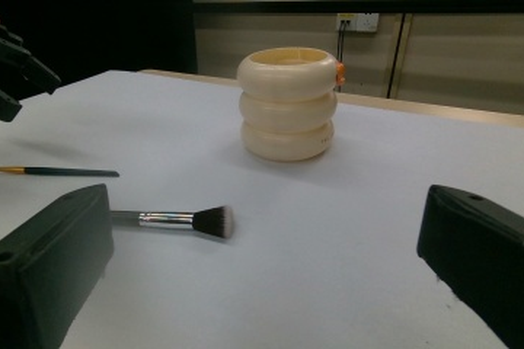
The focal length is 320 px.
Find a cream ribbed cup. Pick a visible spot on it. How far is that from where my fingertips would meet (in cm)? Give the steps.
Where the fingertips would meet: pixel (260, 191), depth ≈ 11.2 cm
Cream ribbed cup: pixel (288, 102), depth ≈ 29.4 cm
Ahead = object depth - fingertip depth = 29.4 - 11.2 = 18.2 cm
Right of the fingertips ≈ 4.1 cm
Down from the fingertips ≈ -7.2 cm
Straight-line distance = sqrt(ahead^2 + right^2 + down^2) = sqrt(18.2^2 + 4.1^2 + (-7.2)^2) = 20.0 cm
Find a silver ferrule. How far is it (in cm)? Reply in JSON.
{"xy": [178, 218], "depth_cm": 25.1}
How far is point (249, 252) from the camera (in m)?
0.230
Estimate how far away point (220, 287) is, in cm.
20.6
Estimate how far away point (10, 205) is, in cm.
30.0
